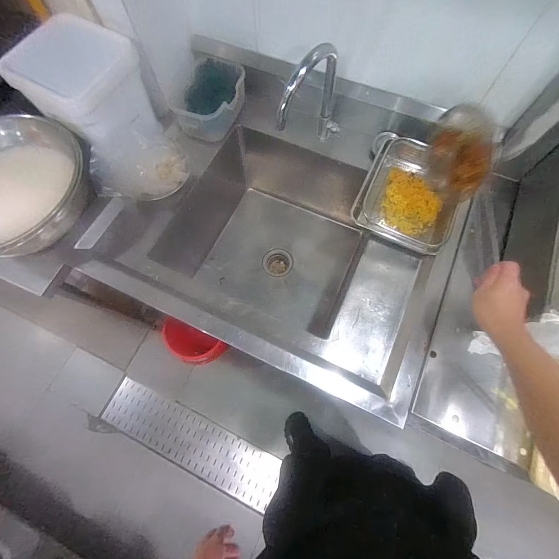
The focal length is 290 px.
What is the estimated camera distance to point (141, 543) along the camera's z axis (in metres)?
1.24

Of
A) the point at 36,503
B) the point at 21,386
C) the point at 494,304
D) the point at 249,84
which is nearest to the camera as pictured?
the point at 494,304

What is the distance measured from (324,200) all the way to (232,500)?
131.5 cm

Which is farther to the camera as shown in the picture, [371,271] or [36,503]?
[36,503]

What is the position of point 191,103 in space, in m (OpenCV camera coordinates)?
(-0.259, -0.518, 0.852)

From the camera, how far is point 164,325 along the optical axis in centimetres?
124.6

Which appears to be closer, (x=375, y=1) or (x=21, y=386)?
(x=375, y=1)

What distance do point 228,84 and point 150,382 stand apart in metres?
1.31

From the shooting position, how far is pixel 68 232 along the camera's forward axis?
0.72 meters

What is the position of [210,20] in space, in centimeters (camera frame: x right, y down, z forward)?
(-18.5, -69.4, 77.3)

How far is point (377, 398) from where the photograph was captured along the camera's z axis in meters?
0.60

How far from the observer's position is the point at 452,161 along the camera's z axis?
2.308ft

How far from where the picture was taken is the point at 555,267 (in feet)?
1.69

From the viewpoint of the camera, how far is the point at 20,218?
74.9 cm

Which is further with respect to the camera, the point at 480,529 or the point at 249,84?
the point at 480,529

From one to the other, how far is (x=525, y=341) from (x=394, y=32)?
2.354 ft

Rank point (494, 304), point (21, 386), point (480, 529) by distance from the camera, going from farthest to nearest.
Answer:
point (21, 386) > point (480, 529) > point (494, 304)

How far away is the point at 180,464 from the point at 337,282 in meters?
1.08

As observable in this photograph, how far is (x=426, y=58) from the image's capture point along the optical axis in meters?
0.68

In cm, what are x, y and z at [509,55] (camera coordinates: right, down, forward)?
(48.4, -47.1, 60.8)

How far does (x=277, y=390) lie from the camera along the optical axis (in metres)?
1.40

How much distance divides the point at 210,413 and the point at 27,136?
1214 millimetres

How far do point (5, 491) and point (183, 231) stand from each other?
134.3 centimetres
